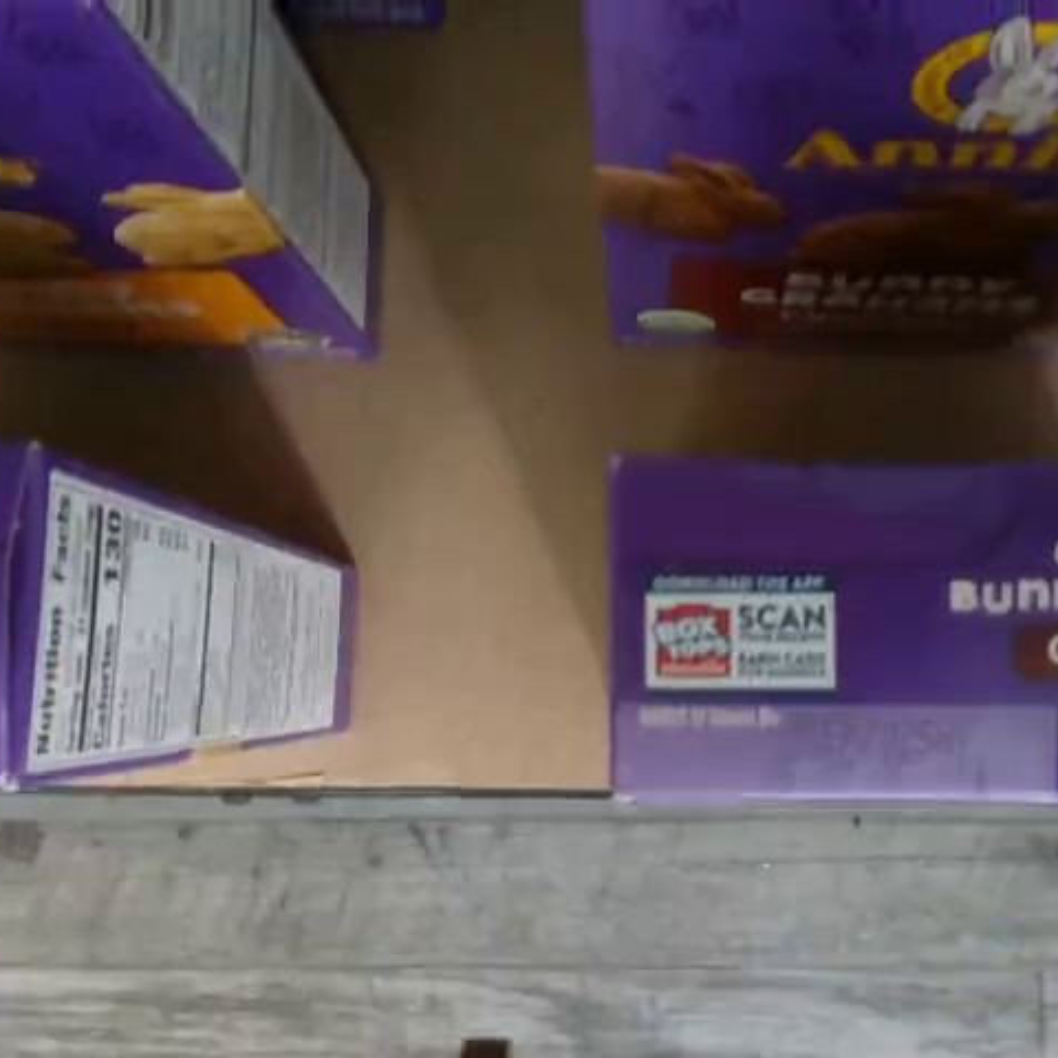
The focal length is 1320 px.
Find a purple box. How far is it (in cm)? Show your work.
Position in the image: (95, 627)
Edge pixels: (125, 486), (125, 768)
Span in pixels = 768 - 486 = 282 px
Actual span: about 4.5 cm
Distance from the camera = focal length * actual span / span in pixels = 1320 * 4.5 / 282 = 21.1 cm
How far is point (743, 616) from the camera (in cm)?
17.2
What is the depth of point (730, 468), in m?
0.176
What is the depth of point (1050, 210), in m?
0.262
